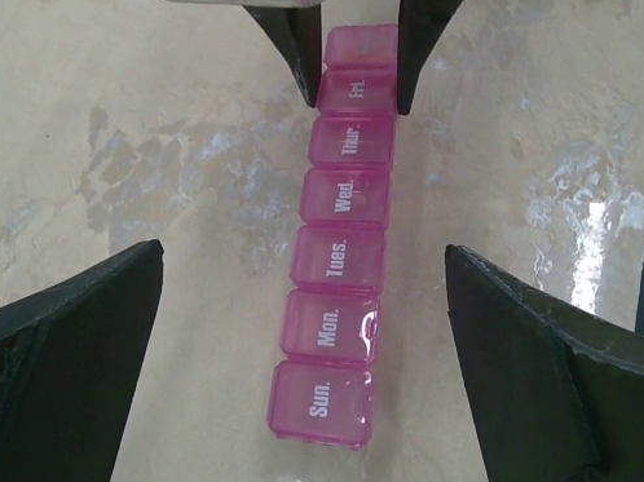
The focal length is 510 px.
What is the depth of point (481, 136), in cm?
28.2
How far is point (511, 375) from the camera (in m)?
0.10
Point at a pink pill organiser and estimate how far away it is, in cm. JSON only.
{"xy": [323, 383], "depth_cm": 19.1}
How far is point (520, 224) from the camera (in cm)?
25.8
